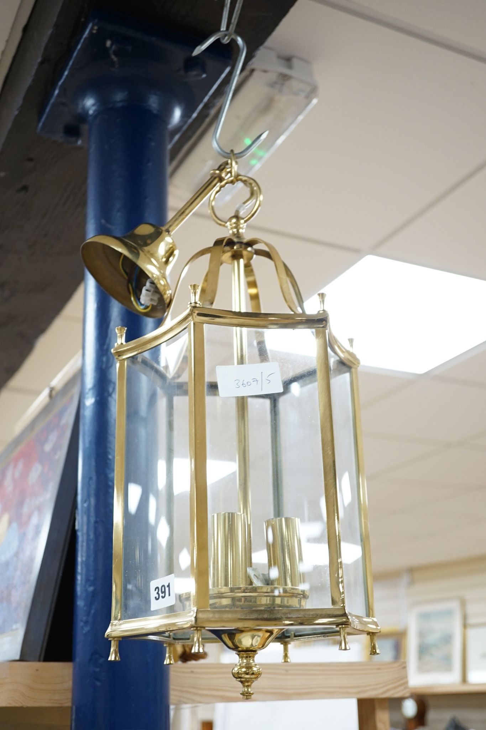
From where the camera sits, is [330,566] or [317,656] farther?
[317,656]

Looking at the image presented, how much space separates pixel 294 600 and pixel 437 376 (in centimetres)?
247

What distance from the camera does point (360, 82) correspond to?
5.14ft

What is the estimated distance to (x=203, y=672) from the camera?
3.72 feet

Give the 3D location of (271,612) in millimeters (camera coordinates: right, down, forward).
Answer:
(22, 193, 594)

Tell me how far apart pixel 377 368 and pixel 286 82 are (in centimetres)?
158

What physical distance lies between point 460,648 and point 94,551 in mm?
6677

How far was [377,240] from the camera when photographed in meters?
2.12

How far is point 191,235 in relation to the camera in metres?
2.06

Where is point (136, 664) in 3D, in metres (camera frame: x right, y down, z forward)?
(-0.14, 0.40, 1.02)

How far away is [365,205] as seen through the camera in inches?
77.1

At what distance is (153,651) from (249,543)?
489 mm

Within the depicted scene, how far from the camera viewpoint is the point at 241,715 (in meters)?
1.22

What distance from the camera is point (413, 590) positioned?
762 centimetres

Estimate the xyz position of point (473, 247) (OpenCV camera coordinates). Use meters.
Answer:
(0.65, -0.33, 2.15)

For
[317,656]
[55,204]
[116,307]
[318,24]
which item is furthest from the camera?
[317,656]

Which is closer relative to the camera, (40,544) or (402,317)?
(40,544)

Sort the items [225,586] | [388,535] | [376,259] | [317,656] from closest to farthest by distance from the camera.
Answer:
[225,586] < [376,259] < [317,656] < [388,535]

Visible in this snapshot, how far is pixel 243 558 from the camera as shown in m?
0.61

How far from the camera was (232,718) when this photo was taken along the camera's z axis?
123 cm

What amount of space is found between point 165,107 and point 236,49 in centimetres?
16

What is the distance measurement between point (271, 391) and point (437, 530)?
547 centimetres

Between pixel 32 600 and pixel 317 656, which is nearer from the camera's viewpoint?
pixel 32 600
